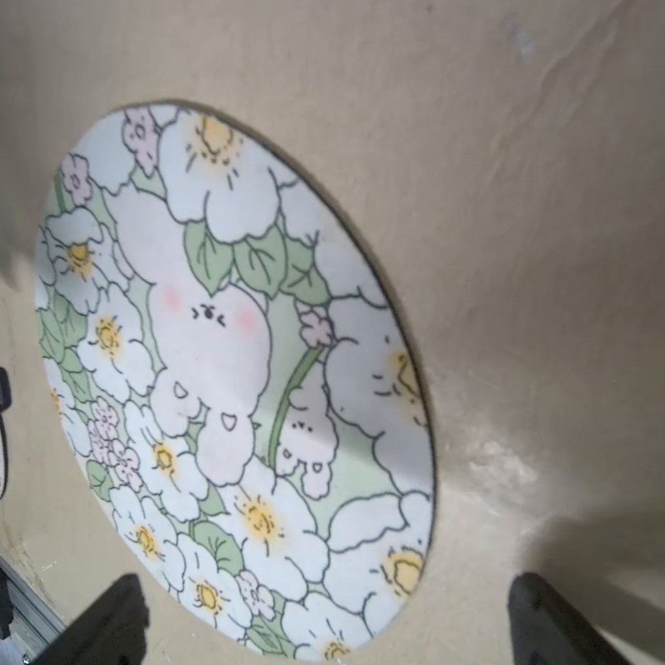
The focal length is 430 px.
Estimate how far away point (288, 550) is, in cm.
14.4
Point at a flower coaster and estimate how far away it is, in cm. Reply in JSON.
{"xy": [234, 376], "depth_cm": 13.6}
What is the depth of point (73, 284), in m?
0.171
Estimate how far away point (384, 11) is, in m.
0.084
